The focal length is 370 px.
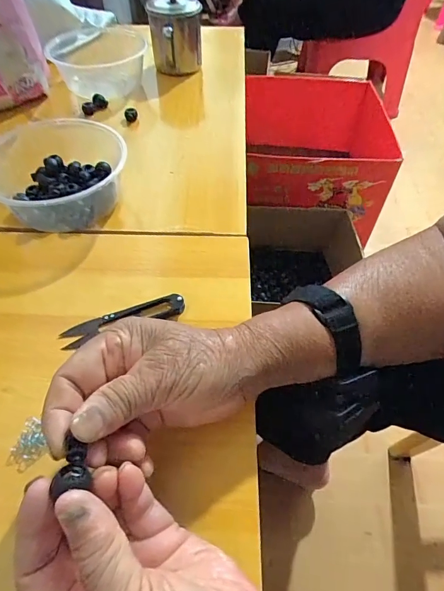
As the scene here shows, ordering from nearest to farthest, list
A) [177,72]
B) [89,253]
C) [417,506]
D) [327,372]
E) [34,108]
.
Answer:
[327,372] → [89,253] → [34,108] → [177,72] → [417,506]

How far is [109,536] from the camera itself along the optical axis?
0.535 feet

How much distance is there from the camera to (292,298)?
0.275 meters

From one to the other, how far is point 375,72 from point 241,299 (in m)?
1.636

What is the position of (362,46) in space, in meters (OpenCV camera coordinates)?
(0.511, -0.906, 1.361)

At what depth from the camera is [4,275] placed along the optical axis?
34.5 centimetres

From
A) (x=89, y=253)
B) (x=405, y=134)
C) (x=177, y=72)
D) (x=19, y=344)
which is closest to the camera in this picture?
(x=19, y=344)

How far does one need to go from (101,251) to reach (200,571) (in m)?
0.273

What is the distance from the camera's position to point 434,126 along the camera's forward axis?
149.8cm

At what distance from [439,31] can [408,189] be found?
4.374 ft

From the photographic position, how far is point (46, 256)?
36.0cm

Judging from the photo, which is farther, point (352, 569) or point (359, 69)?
point (359, 69)

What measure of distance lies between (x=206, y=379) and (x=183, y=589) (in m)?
0.095

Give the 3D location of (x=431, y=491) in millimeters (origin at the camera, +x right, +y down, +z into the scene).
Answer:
(388, 364, 692)

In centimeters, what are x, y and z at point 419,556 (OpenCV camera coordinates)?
(33.8, 44.6, 64.0)

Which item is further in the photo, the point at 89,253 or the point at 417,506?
the point at 417,506

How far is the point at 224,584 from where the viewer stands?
18.2cm

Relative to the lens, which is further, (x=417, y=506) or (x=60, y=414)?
(x=417, y=506)

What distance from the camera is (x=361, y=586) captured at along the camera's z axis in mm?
621

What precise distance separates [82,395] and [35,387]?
0.338 feet

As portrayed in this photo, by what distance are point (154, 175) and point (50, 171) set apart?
35.6cm

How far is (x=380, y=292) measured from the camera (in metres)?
0.262

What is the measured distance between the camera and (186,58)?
0.593m
